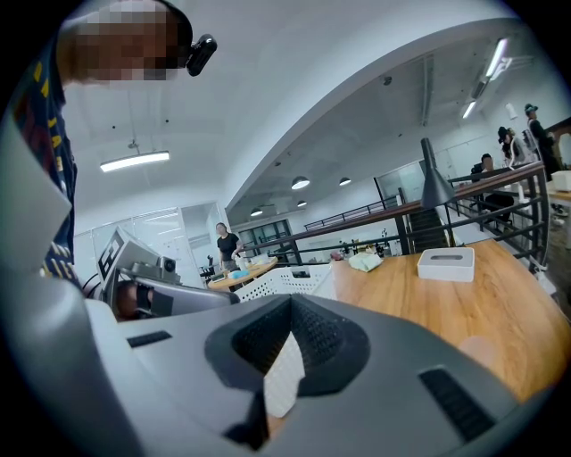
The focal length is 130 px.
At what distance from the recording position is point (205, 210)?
10.374 ft

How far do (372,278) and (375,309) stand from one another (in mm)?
219

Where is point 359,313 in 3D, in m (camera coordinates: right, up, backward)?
(0.039, -0.049, -0.063)

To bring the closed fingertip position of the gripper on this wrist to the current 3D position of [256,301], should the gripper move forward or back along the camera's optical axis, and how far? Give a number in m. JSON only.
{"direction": "back", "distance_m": 0.019}

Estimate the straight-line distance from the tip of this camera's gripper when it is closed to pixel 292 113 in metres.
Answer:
1.727

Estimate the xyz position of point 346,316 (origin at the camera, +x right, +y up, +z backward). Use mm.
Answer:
(31, -50, -63)

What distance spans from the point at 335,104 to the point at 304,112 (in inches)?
12.43

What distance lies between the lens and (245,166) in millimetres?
2177

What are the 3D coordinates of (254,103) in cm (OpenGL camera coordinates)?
(-57.5, 196.4, -165.8)

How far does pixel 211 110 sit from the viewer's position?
1.829m

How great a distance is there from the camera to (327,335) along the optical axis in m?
0.064

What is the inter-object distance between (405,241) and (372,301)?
75.3 cm

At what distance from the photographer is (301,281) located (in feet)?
1.428

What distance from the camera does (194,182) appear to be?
2.770 meters

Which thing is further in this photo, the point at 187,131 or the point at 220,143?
the point at 220,143

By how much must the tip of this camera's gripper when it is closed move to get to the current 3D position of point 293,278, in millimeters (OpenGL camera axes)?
(18, -128, -347)

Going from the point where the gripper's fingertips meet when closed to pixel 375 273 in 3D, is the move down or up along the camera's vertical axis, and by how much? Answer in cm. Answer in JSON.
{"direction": "down", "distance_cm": 18.0}

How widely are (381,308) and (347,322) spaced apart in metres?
0.458

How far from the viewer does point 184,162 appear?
100.52 inches

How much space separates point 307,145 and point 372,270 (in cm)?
408.1

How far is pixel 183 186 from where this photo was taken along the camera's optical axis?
8.480ft

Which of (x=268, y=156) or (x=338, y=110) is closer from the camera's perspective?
(x=268, y=156)

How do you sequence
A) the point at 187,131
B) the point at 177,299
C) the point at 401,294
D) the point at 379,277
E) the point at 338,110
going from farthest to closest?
the point at 338,110
the point at 187,131
the point at 379,277
the point at 401,294
the point at 177,299

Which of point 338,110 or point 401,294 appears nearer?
point 401,294

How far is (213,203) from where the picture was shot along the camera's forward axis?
10.271ft

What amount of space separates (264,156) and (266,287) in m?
1.755

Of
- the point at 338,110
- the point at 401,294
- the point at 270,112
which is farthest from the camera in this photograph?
the point at 338,110
